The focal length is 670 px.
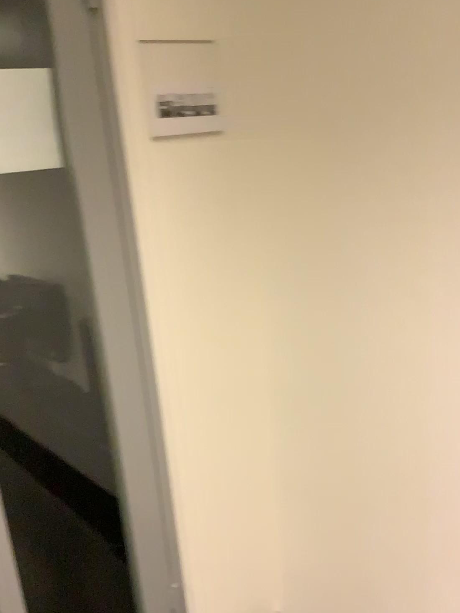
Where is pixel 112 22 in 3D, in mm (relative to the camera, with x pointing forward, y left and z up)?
(1532, 261, 633)

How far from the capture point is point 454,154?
1261 millimetres

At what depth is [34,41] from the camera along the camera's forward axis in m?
2.53

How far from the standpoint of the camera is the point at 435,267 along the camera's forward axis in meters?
1.35

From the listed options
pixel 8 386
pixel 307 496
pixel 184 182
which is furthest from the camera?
pixel 8 386

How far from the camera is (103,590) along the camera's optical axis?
2.32 m

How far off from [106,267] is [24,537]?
1.59 m

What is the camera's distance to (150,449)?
177 cm

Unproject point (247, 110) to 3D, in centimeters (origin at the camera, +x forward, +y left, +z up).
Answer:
(167, -4, 48)

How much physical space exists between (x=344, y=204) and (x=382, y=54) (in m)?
0.32

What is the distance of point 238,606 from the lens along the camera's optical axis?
203 centimetres

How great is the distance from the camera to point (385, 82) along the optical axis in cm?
134

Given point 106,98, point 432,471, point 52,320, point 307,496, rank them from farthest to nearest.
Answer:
point 52,320, point 307,496, point 106,98, point 432,471

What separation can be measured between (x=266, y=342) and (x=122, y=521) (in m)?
0.63

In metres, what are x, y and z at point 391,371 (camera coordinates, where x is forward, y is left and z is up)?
(1.50, -0.36, -0.14)

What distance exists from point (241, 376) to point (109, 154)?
689 mm

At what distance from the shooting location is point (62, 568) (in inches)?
97.4

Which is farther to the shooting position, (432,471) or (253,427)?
(253,427)

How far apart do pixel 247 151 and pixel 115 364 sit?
25.0 inches

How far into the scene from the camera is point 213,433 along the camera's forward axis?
190 centimetres

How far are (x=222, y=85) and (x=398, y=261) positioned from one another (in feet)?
2.10

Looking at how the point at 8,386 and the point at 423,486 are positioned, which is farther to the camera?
the point at 8,386

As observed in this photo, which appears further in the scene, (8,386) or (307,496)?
(8,386)
